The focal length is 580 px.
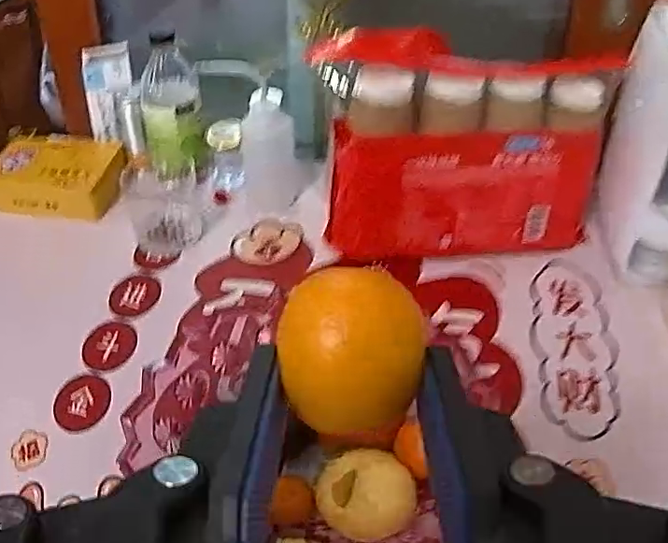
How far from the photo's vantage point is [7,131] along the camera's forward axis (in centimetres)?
159.7

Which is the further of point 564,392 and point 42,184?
point 42,184

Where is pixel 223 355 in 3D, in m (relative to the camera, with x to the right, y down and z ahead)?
(-0.090, 0.070, 0.462)

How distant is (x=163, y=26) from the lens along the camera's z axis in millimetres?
672

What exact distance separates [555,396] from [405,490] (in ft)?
0.64

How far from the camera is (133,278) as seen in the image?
585 millimetres

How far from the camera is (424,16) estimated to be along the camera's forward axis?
61.6cm

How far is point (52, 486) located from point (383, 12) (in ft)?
1.98

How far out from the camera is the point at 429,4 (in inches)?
23.79

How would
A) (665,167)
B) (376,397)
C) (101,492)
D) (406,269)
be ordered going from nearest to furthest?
(376,397) → (101,492) → (665,167) → (406,269)

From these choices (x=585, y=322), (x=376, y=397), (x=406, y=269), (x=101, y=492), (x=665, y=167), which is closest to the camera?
(x=376, y=397)

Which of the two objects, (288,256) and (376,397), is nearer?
(376,397)

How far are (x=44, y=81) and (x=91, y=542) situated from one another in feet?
6.27

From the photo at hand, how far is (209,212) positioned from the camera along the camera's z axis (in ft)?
2.17

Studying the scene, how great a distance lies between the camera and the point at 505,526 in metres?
0.07

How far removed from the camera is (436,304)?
56.4cm

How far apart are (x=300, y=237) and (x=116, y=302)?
0.21 meters

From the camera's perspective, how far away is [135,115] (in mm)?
659

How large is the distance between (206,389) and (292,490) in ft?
0.37

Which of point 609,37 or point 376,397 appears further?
point 609,37

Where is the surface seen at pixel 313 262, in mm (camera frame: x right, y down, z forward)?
(-22, -10, 606)

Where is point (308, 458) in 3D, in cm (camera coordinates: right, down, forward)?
(-2.0, 14.6, 42.9)

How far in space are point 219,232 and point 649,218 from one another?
461 mm
